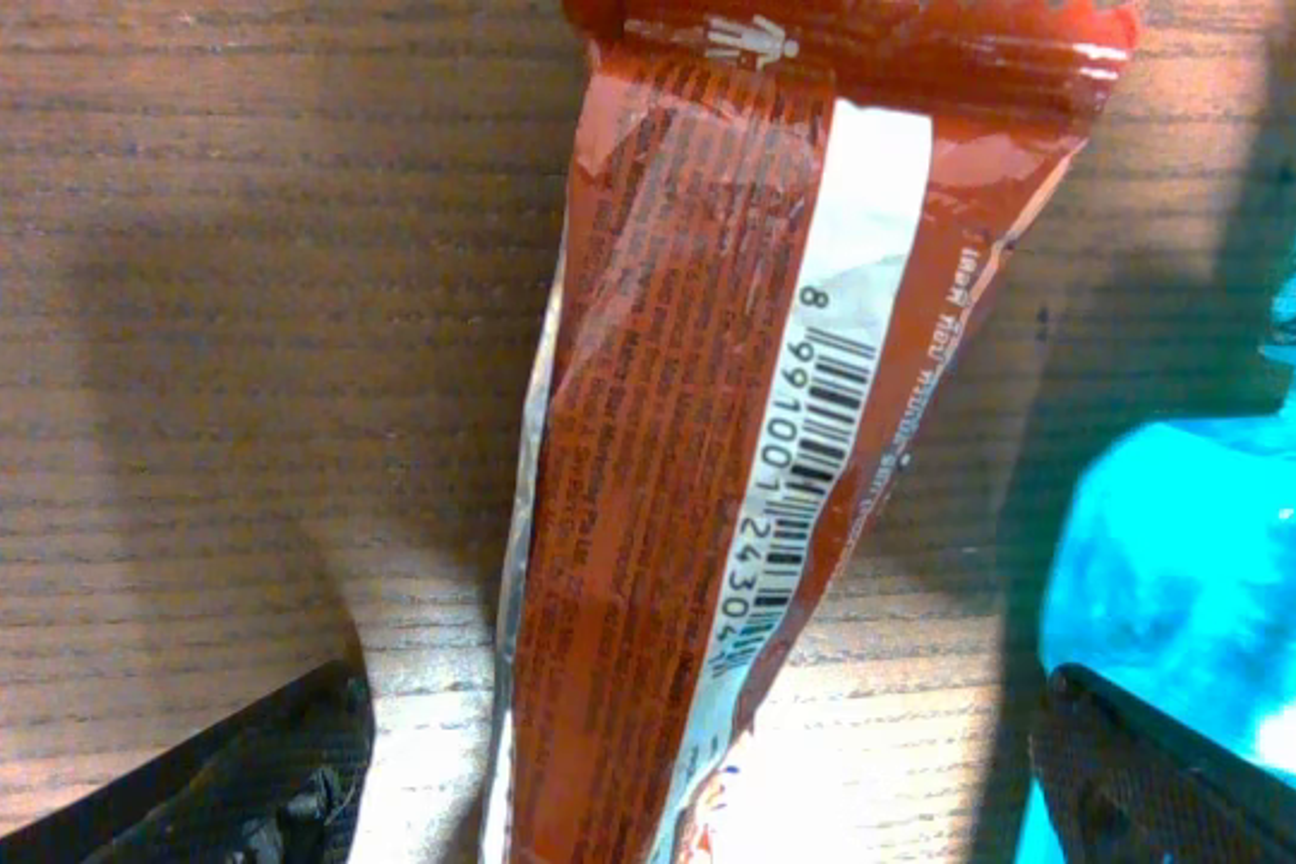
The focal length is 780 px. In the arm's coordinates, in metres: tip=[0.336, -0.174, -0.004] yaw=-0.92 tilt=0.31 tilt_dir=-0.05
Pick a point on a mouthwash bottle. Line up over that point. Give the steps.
Mouthwash bottle: pixel (1251, 596)
Where the gripper would land: (686, 708)
Error right in the picture ~ 0.055 m
Error up in the picture ~ 0.020 m
Picture right, in the arm's axes = (cos(yaw), sin(yaw)) = (cos(-0.92), sin(-0.92)) = (0.606, -0.796)
Picture up, in the arm's axes = (-sin(yaw), cos(yaw)) = (0.796, 0.606)
Move = error right * picture right + error up * picture up = 0.055 * (0.606, -0.796) + 0.020 * (0.796, 0.606) = (0.049, -0.032) m
New position = tip + move = (0.336, -0.174) + (0.049, -0.032) = (0.385, -0.206) m
Distance to move = sqrt(0.049**2 + (-0.032)**2) = 0.059 m
Lined up before the move (within 0.02 m)? 0.059 >= 0.02, so no
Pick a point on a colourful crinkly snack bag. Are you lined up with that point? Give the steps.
Colourful crinkly snack bag: pixel (829, 142)
Where the gripper would land: (686, 708)
Error right in the picture ~ 0.008 m
Error up in the picture ~ 0.063 m
Picture right, in the arm's axes = (cos(yaw), sin(yaw)) = (cos(-0.92), sin(-0.92)) = (0.606, -0.796)
Picture up, in the arm's axes = (-sin(yaw), cos(yaw)) = (0.796, 0.606)
Move = error right * picture right + error up * picture up = 0.008 * (0.606, -0.796) + 0.063 * (0.796, 0.606) = (0.055, 0.032) m
New position = tip + move = (0.336, -0.174) + (0.055, 0.032) = (0.391, -0.142) m
Distance to move = sqrt(0.055**2 + 0.032**2) = 0.064 m
Lined up (within 0.02 m)? 0.064 >= 0.02, so no
